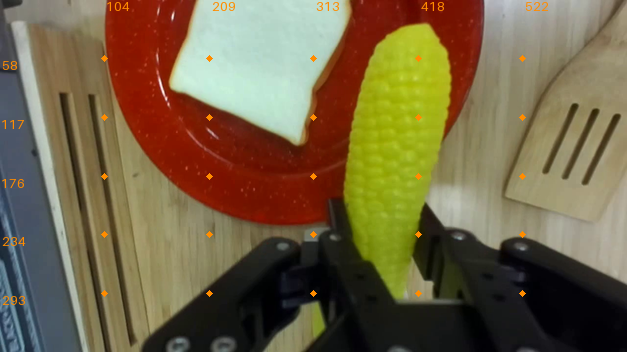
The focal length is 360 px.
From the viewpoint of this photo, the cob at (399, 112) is 12.8 cm away.
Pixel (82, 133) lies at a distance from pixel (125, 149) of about 3.3 cm.
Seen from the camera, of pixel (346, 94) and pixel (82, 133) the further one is pixel (82, 133).
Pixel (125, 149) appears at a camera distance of 30.0 cm.
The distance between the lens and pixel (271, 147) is 26.7 cm.
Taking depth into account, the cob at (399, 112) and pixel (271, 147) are 15.2 cm apart.
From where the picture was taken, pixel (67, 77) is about 27.9 cm away.
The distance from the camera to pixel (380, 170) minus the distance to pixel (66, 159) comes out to -14.3 cm.
